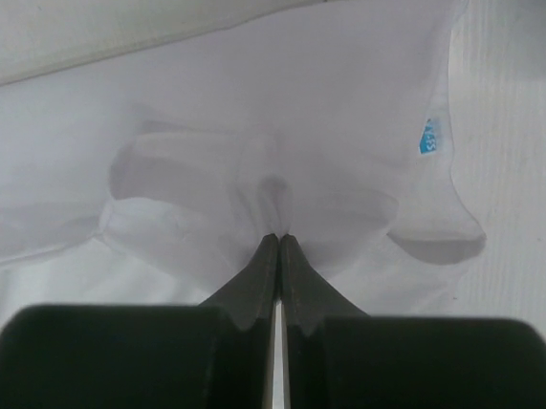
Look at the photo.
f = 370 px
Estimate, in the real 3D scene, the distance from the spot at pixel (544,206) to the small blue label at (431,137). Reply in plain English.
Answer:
Straight-line distance, the spot at pixel (544,206) to the small blue label at (431,137): 9.9 centimeters.
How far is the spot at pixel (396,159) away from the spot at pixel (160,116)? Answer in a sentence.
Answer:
distance from the spot at pixel (396,159) to the spot at pixel (160,116) is roughly 15.8 centimeters
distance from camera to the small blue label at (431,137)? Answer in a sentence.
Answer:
From the viewpoint of this photo, the small blue label at (431,137) is 23.7 centimeters away.
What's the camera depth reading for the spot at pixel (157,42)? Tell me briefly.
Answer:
The depth of the spot at pixel (157,42) is 22.5 centimeters.
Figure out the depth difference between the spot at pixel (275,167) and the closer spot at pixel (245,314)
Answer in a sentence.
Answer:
The depth gap between the spot at pixel (245,314) and the farther spot at pixel (275,167) is 18.2 centimeters.
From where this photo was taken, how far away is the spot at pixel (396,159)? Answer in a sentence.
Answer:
The camera is separated from the spot at pixel (396,159) by 24.4 centimeters.
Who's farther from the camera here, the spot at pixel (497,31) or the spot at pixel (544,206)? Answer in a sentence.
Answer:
Ranking the spot at pixel (497,31) and the spot at pixel (544,206) by depth, the farther comes out as the spot at pixel (544,206).
